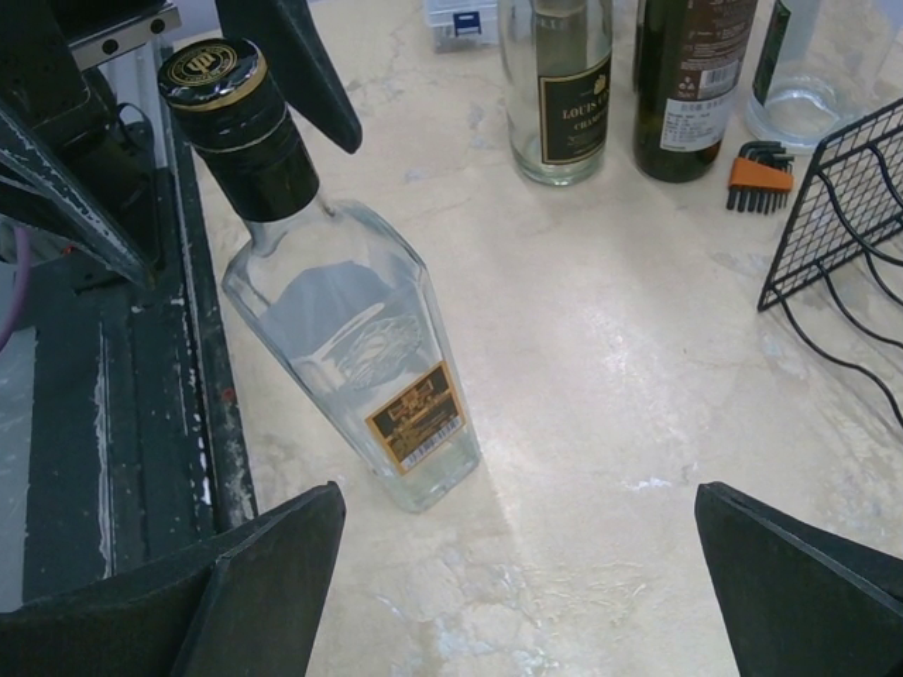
Question: With two side-by-side cameras at this spot, which would have the smaller pixel offset between views: the white label @ column 694, row 119 or the gold-and-dark label @ column 419, row 419? Answer in JSON.
Answer: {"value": "the white label"}

Question: Which would a vertical shutter slit moving right-to-left across the frame expose first, the gold-and-dark label @ column 419, row 419 or the white label @ column 694, row 119? Answer in JSON.
Answer: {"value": "the white label"}

Question: Sweeping your eyes across this photo in one direction, from which side, right or left, should you start so that the bottle @ column 329, row 289 is seen before the white label @ column 694, row 119? Answer in JSON.
Answer: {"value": "left"}

Question: Suppose a sound pulse were emitted from the camera. Which would it hit later, the white label @ column 694, row 119 or the bottle @ column 329, row 289? Answer in JSON.
Answer: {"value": "the white label"}

Question: Which direction, right or left, would the gold-and-dark label @ column 419, row 419 travel in this view if relocated to the gripper's other side? Answer in JSON.
Answer: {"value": "right"}

